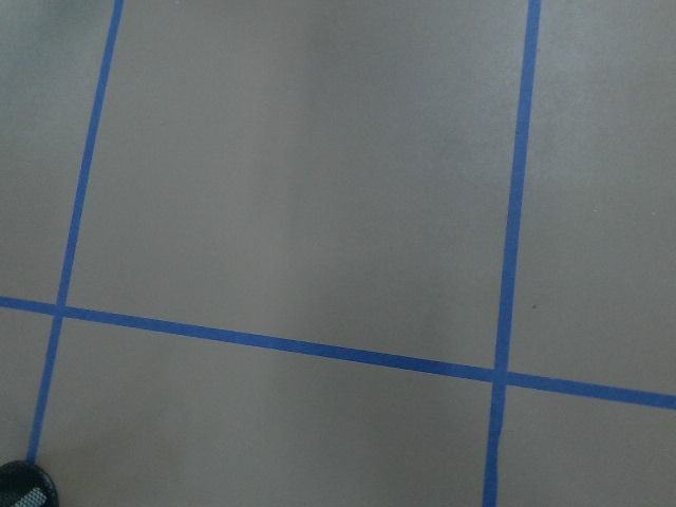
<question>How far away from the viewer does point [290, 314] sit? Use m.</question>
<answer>0.410 m</answer>
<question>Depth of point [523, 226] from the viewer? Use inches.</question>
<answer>15.2 in</answer>
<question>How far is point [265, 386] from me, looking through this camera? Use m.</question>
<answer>0.405 m</answer>
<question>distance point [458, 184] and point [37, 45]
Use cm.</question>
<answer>45.5 cm</answer>
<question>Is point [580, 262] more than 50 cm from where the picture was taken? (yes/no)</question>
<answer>no</answer>
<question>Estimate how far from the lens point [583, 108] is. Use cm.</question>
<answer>39.1 cm</answer>
